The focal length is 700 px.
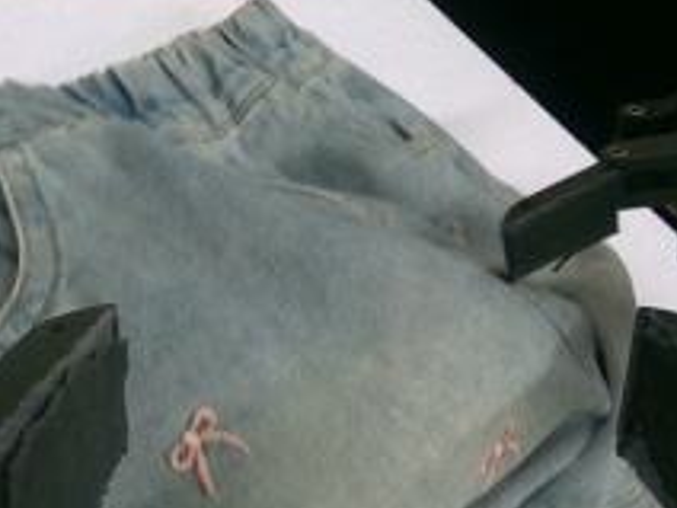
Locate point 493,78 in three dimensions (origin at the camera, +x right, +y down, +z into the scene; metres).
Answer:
(0.109, -0.124, 0.507)

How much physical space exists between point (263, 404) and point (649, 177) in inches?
5.21

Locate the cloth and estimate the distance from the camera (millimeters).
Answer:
(308, 337), 177 millimeters

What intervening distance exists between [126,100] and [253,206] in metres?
0.10

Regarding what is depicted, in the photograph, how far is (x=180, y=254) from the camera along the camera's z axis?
191mm

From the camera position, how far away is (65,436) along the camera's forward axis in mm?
74

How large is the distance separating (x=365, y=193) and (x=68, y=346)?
8.53 inches

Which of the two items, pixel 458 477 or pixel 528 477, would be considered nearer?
pixel 458 477

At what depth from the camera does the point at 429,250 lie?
206 millimetres

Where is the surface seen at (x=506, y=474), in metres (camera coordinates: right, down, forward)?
(0.047, 0.062, 0.194)

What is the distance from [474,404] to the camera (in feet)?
0.59

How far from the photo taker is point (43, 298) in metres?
0.17

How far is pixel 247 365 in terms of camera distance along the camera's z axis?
170mm

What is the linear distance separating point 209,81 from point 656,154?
17.5 cm

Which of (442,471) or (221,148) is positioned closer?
(442,471)

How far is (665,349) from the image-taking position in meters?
0.09

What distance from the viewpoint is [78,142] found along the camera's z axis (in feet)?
0.67

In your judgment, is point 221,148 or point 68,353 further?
point 221,148
